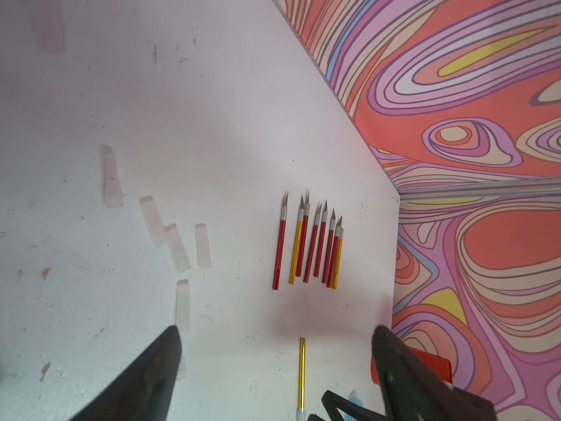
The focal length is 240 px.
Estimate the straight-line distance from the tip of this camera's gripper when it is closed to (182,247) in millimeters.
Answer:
174

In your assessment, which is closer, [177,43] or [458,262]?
[177,43]

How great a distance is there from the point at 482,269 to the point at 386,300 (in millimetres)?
281

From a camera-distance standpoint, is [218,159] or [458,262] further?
[458,262]

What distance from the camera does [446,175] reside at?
741 mm

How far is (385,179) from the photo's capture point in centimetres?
72.1

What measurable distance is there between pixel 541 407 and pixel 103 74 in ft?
3.110

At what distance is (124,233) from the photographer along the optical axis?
0.659ft

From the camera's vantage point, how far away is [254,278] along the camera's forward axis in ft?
1.025

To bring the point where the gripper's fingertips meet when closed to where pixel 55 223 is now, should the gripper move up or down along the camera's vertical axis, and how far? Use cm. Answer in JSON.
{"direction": "up", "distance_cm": 4.0}

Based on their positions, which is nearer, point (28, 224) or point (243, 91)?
point (28, 224)

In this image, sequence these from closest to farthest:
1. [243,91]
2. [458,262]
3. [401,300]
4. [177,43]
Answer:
[177,43]
[243,91]
[458,262]
[401,300]

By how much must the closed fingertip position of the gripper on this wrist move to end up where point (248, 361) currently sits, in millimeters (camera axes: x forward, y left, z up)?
(205, 39, -130)

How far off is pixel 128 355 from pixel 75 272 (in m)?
0.081

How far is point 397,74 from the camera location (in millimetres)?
476

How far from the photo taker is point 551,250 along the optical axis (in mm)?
611

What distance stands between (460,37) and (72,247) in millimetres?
592

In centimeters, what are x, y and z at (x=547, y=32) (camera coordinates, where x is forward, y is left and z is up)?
(36.7, -41.0, 25.7)

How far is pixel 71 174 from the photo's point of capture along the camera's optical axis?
17.5cm

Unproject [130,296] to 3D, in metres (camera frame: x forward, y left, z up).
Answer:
(0.203, 0.131, -0.070)

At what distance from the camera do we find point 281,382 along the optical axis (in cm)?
34.4

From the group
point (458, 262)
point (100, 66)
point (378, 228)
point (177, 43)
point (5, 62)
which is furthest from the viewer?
point (458, 262)

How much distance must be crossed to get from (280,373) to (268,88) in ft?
1.279

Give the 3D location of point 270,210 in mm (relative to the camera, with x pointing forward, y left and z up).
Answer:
(340, 14, 0)

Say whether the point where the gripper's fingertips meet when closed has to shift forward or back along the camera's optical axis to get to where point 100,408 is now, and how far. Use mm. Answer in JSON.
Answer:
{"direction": "back", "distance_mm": 38}

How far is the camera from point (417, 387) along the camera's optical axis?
0.223 feet

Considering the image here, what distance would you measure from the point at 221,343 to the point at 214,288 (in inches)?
2.39
